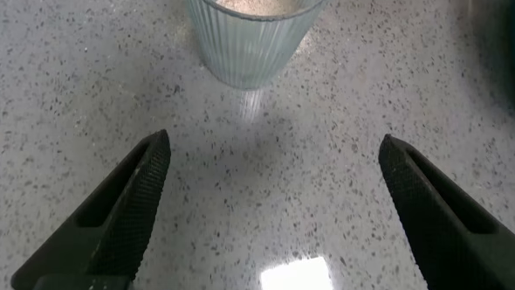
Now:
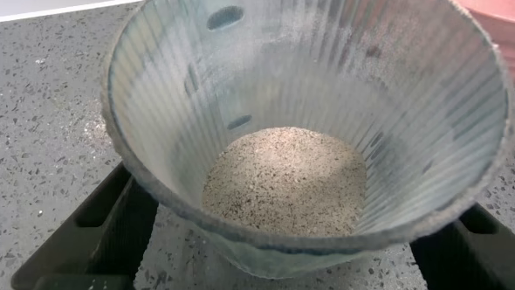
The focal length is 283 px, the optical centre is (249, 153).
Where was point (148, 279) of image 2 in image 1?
[168, 90]
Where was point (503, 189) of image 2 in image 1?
[392, 42]
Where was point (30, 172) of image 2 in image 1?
[67, 20]
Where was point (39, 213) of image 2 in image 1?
[85, 50]
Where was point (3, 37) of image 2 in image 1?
out of view
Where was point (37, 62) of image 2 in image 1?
out of view
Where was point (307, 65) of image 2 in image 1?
out of view
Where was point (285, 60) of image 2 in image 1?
out of view
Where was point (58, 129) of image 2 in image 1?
out of view
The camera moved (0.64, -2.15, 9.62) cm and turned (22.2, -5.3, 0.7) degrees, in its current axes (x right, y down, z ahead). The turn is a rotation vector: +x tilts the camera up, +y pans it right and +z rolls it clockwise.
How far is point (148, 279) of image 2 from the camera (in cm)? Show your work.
In image 1: (168, 90)
Lens distortion: small
Without the rotation = (168, 90) rotated by (-22.2, 5.3, -0.7) degrees = (196, 202)
Shift in y = 202 - 279 = -77 px
Pixels from centre = 202 - 153 = 49 px
Depth = (focal length * move down - pixels from centre * move ahead) / shift = (283 * (-2.15) - 49 * 9.62) / (-77) = (-608.45 - 471.38) / (-77) = -1079.83 / (-77) = 14.0 cm
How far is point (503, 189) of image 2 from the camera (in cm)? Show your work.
In image 1: (392, 42)
Lens distortion: small
Without the rotation = (392, 42) rotated by (-22.2, 5.3, -0.7) degrees = (414, 153)
Shift in x = 414 - 503 = -89 px
Pixels from centre = 414 - 249 = 165 px
Depth = (focal length * move right - pixels from centre * move ahead) / shift = (283 * 0.64 - 165 * 9.62) / (-89) = (181.12 - 1587.3) / (-89) = -1406.18 / (-89) = 15.8 cm
